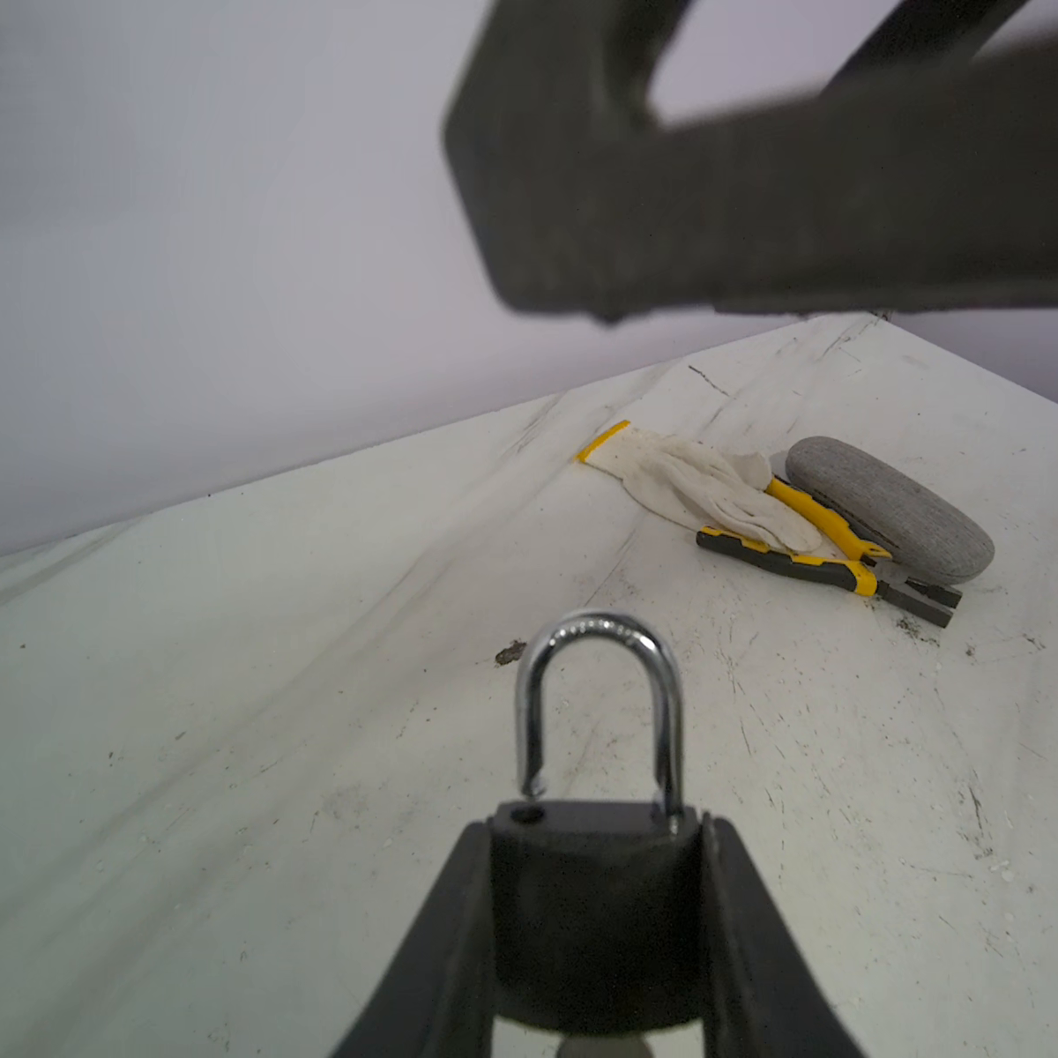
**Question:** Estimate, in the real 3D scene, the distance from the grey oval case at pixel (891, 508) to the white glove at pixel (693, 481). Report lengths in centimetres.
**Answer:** 14.5

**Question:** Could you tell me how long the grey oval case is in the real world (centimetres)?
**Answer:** 15.7

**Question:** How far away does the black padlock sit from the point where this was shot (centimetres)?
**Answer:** 8.5

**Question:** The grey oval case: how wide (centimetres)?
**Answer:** 5.5

